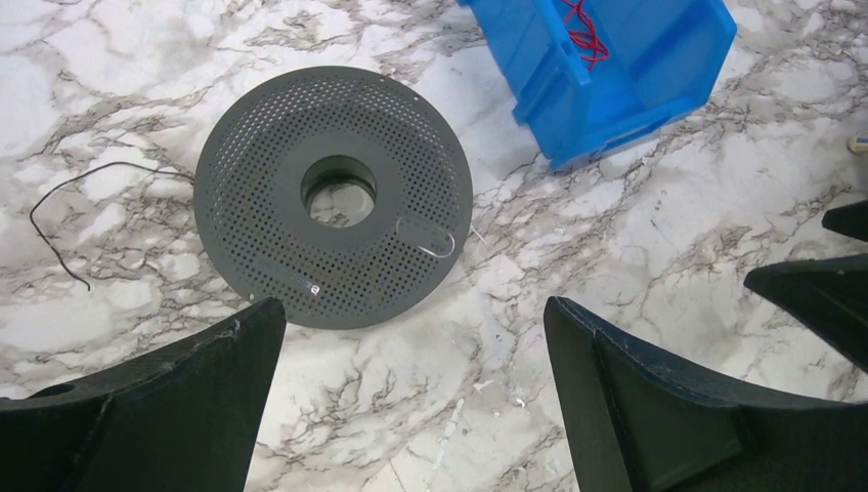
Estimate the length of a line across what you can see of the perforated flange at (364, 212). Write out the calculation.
True span ≈ 19.7 cm
Edge pixels: (213, 130), (454, 262)
Span in the image = √((454 − 213)² + (262 − 130)²) = 275 px
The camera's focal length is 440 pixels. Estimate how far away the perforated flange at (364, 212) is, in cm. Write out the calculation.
Distance = focal length × true span ÷ span in the image = 440 × 19.7 ÷ 275 = 31.5 cm
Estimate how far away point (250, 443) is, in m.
0.121
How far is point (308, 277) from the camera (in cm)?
30.8
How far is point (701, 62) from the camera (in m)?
0.371
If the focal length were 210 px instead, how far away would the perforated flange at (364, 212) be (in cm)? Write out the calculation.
Distance = focal length × true span ÷ span in the image = 210 × 19.7 ÷ 275 = 15.0 cm
